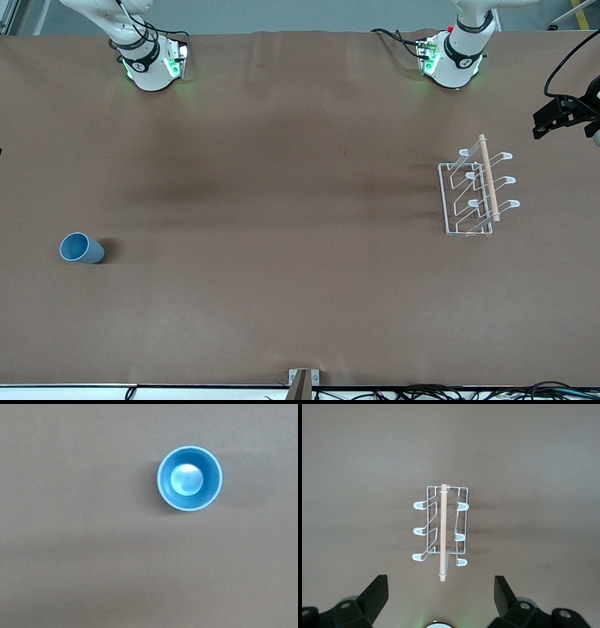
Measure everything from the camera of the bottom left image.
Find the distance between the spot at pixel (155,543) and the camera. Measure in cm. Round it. about 62 centimeters
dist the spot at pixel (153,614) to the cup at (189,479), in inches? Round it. about 8 inches
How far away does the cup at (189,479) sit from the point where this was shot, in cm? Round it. about 60 centimeters
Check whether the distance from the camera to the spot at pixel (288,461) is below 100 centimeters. yep
